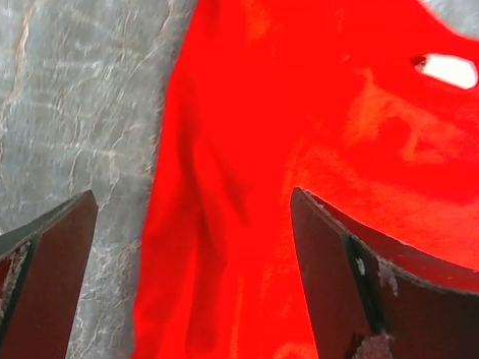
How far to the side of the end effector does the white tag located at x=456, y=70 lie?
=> Right by 13.5 cm
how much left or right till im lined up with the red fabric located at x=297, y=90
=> Right by 4.8 cm
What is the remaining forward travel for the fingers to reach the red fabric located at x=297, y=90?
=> ~5.5 cm
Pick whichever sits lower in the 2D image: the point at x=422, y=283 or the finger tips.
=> The point at x=422, y=283
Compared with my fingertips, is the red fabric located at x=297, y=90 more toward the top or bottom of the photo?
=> Top
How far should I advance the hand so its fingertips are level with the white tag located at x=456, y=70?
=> ~7.8 cm
